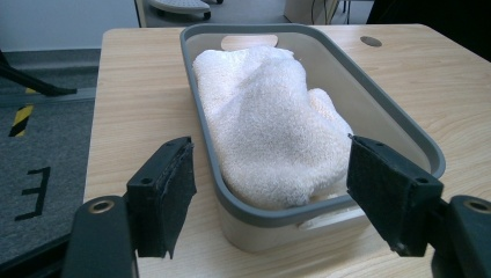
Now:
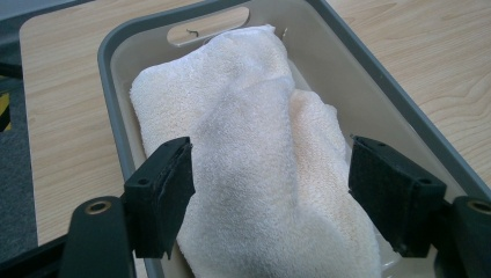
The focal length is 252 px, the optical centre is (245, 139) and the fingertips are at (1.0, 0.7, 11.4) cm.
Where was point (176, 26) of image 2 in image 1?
[229, 35]
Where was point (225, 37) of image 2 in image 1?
[262, 46]
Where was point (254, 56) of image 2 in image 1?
[281, 56]
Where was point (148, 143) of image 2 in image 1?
[205, 86]
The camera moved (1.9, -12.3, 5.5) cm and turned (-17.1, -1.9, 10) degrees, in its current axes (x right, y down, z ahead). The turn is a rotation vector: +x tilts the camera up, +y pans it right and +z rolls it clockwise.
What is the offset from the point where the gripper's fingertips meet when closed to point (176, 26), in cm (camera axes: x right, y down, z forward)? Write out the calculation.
Match in image 1: (229, 35)
Lens distortion: small
With the camera's turn undone = (229, 35) rotated by (17.1, 1.9, -10) degrees = (206, -63)
Disparity in y = -63 - 26 = -89 px
Pixels from centre = -63 - 139 = -202 px
Depth = (focal length * move down - pixels from centre * move ahead) / disparity = (252 * (-12.3) - (-202) * 5.5) / (-89) = (-3099.6 - (-1111)) / (-89) = -1988.6 / (-89) = 22.3 cm
Right of the camera = (x - centre x) * depth / focal length = (176 - 245) * 22.3 / 252 = -6.1 cm
Down from the camera = (y - centre y) * depth / focal length = (26 - 139) * 22.3 / 252 = -10.0 cm
From the fingertips = (right, down, depth) - fingertips = (-6.1, -10.0, 22.3) - (1.0, 0.7, 11.4) = (-7.1, -10.7, 10.9) cm
Between the fingers? no
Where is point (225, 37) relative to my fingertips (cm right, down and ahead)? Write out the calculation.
Match in image 1: (262, 46)
Lens distortion: small
With the camera's turn undone = (262, 46) rotated by (17.1, 1.9, -10) degrees = (247, -56)
Disparity in y = -56 - 37 = -93 px
Pixels from centre = -56 - 139 = -195 px
Depth = (focal length * move down - pixels from centre * move ahead) / disparity = (252 * (-12.3) - (-195) * 5.5) / (-93) = (-3099.6 - (-1072.5)) / (-93) = -2027.1 / (-93) = 21.8 cm
Right of the camera = (x - centre x) * depth / focal length = (225 - 245) * 21.8 / 252 = -1.7 cm
Down from the camera = (y - centre y) * depth / focal length = (37 - 139) * 21.8 / 252 = -8.8 cm
From the fingertips = (right, down, depth) - fingertips = (-1.7, -8.8, 21.8) - (1.0, 0.7, 11.4) = (-2.7, -9.5, 10.4) cm
Between the fingers? no
